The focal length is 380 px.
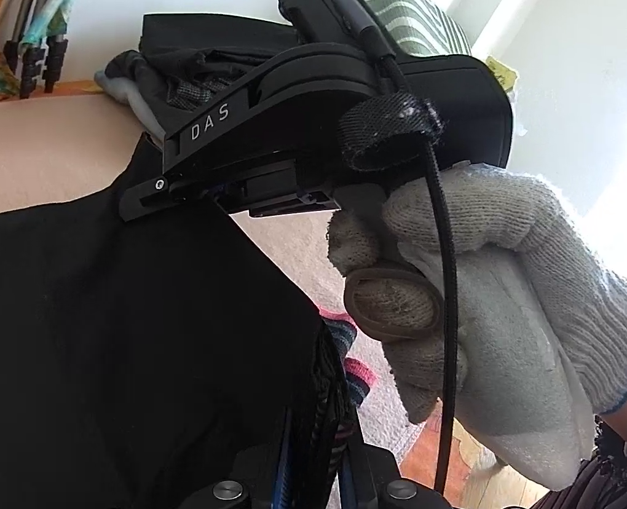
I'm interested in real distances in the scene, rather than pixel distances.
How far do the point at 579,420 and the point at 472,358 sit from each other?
0.169ft

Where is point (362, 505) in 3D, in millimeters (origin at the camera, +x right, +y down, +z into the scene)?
(10, 52, 66)

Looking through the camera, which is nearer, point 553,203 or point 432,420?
point 553,203

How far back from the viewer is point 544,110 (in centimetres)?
111.7

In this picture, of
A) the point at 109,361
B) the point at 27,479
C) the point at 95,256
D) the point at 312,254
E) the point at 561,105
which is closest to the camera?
the point at 27,479

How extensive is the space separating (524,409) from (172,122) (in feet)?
1.11

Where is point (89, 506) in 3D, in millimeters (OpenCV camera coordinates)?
(-93, 97, 108)

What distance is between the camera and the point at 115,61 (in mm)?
389

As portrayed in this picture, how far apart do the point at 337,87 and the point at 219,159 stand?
0.156 feet

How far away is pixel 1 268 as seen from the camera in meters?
0.16

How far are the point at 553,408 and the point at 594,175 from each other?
138.7cm

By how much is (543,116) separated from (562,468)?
139.5cm

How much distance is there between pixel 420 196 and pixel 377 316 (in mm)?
43

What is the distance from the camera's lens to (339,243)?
143 mm

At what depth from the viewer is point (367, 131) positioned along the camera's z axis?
9.2cm

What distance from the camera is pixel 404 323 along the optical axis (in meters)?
0.12

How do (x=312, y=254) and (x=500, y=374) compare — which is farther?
(x=312, y=254)

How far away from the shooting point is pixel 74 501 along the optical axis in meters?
0.11

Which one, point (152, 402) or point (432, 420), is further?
point (432, 420)

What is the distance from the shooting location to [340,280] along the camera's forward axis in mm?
325

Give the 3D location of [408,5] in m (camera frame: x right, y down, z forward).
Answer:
(0.175, -0.485, 0.597)

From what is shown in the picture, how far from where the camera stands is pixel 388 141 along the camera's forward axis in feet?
0.30

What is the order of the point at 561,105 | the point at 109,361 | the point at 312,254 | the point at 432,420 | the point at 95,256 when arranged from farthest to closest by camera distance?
the point at 561,105 → the point at 312,254 → the point at 432,420 → the point at 95,256 → the point at 109,361
